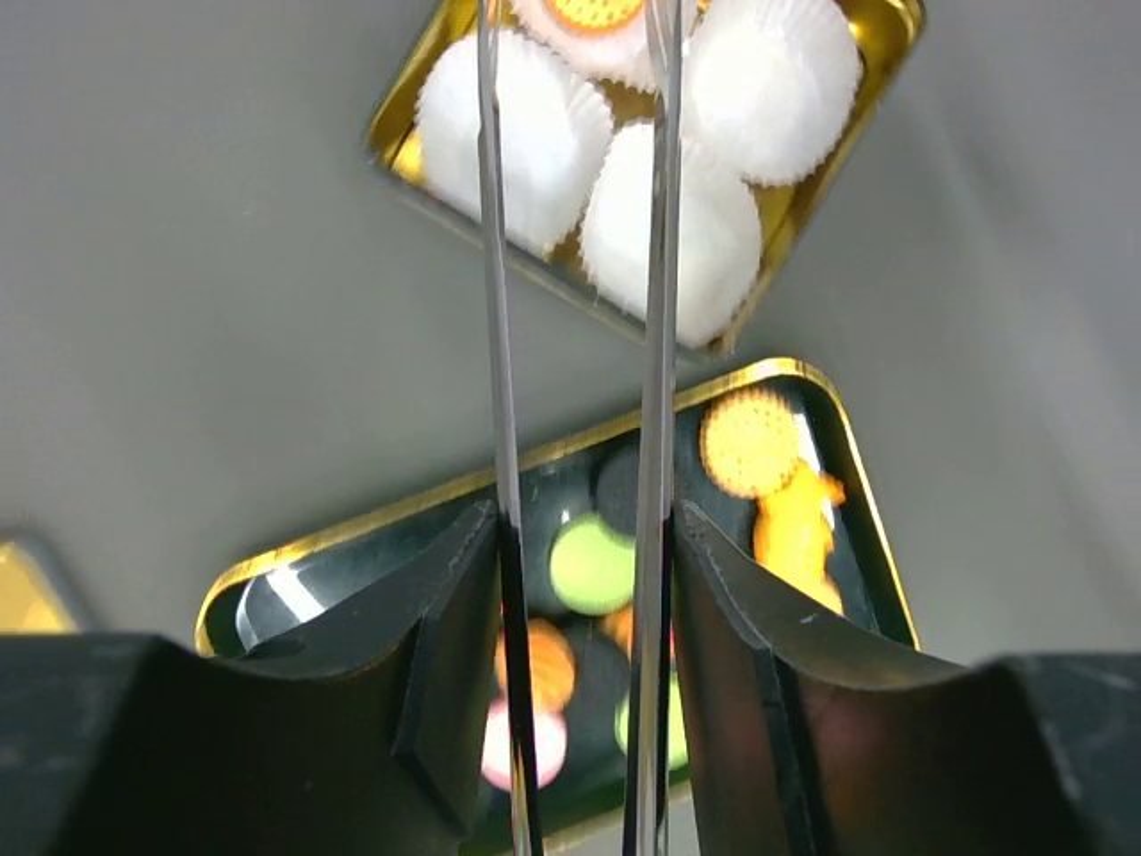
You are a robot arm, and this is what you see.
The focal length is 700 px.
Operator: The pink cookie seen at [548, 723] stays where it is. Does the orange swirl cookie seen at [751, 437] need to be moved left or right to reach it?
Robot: Left
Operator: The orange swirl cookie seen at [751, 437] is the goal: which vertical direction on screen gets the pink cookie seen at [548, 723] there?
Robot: Up
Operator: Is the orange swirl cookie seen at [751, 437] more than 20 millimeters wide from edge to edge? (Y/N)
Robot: Y
